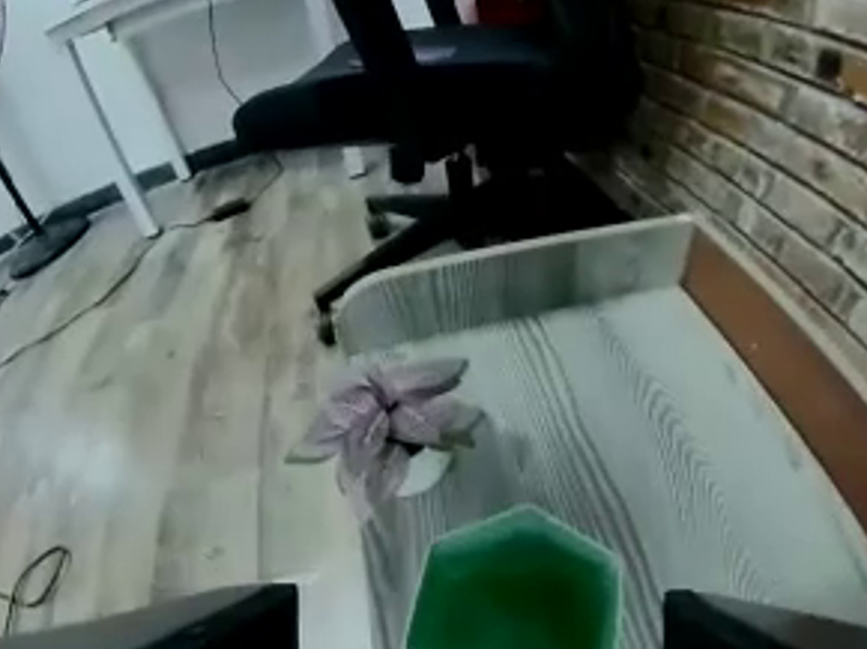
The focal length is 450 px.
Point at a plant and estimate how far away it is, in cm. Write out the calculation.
Position in the image: (384, 417)
Edge pixels: (354, 376), (412, 460)
Span in the image = sqrt((412 - 354)^2 + (460 - 376)^2) = 102 px
True span ≈ 5.3 cm
Depth = focal length * true span / span in the image = 450 * 5.3 / 102 = 23.4 cm
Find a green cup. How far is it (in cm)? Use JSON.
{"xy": [518, 602], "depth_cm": 14.5}
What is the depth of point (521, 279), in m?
0.338
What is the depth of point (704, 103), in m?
0.597
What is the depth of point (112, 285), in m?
1.176
